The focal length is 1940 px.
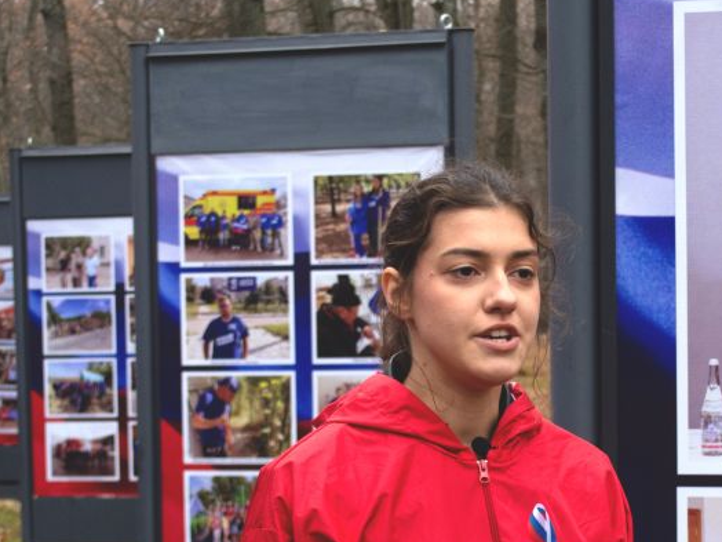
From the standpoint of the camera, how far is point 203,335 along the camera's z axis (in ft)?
30.5

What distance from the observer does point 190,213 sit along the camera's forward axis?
9.23 m

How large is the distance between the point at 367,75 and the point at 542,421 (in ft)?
20.1

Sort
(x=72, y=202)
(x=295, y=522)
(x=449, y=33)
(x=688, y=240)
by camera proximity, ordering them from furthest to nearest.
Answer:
1. (x=72, y=202)
2. (x=449, y=33)
3. (x=688, y=240)
4. (x=295, y=522)

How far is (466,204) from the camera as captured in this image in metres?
2.81

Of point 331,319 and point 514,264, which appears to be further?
point 331,319

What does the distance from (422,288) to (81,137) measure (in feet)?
120

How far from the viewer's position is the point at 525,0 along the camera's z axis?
32868 mm

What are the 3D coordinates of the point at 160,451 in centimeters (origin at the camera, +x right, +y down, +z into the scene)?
(-96, 87, 942)

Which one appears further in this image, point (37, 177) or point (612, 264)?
point (37, 177)

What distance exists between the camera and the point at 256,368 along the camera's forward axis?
30.6 feet

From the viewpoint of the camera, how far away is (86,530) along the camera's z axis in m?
14.2

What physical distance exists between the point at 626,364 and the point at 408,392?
2.54 feet

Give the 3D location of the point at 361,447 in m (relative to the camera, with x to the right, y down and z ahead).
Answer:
(0.00, 0.24, 2.68)

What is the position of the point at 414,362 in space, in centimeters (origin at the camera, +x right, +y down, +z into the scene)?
(8, 13, 283)

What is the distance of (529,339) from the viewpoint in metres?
2.79

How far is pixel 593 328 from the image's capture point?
3.44 meters

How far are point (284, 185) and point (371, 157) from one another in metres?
0.45

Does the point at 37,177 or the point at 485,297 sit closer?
the point at 485,297

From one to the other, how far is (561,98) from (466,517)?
1.00 metres

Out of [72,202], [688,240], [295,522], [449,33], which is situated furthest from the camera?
[72,202]

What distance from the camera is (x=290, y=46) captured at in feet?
29.1

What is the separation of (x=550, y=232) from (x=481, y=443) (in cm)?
63
